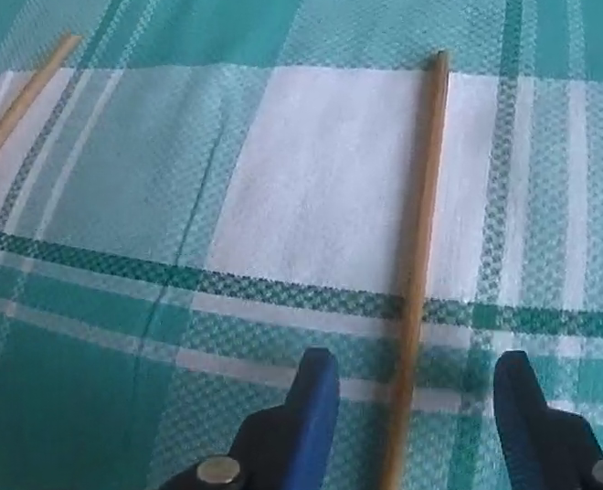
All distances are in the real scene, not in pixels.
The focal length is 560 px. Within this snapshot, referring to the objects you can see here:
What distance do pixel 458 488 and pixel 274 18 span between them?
0.552 ft

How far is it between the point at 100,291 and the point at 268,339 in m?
0.059

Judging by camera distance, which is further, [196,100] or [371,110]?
[196,100]

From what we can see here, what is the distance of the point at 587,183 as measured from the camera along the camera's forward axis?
0.140 metres

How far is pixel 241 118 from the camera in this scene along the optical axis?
0.594 ft

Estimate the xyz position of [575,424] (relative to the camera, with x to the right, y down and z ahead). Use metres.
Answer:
(0.046, 0.032, 0.086)

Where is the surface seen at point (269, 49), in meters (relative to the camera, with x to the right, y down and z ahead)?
(-0.013, -0.068, 0.191)

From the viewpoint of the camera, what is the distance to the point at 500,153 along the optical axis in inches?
5.97

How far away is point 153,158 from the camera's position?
0.183m

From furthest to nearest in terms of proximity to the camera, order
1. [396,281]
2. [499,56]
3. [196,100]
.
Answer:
[196,100]
[499,56]
[396,281]

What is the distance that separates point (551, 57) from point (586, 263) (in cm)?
7.3

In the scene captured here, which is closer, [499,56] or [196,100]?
[499,56]

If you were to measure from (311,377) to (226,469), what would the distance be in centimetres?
3.3

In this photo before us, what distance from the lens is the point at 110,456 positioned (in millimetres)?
144

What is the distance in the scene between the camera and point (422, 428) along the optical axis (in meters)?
0.127

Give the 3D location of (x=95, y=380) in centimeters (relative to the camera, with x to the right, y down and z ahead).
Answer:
(-6.2, 4.0, 15.5)

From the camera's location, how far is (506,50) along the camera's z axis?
0.166 metres

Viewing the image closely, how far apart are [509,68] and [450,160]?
40 mm

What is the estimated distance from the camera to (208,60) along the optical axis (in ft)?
0.646

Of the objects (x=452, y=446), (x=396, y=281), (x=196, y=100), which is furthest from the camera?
(x=196, y=100)

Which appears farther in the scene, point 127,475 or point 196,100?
point 196,100

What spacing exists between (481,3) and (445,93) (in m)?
0.044

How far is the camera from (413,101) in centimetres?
16.6
